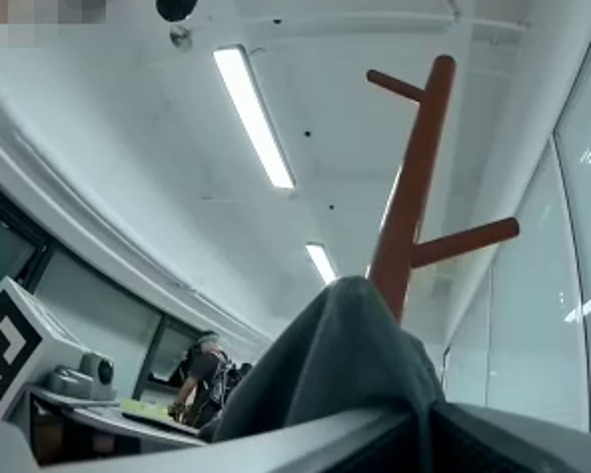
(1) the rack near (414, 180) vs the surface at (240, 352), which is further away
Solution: Looks like the surface at (240, 352).
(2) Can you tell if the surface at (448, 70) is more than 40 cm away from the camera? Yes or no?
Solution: No.
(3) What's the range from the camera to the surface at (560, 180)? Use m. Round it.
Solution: Around 0.71 m.
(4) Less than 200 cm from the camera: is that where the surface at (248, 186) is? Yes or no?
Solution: No.
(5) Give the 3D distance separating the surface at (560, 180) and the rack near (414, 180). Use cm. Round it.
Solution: That's roughly 88 cm.
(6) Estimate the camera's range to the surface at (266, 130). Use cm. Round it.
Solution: It's 205 cm away.
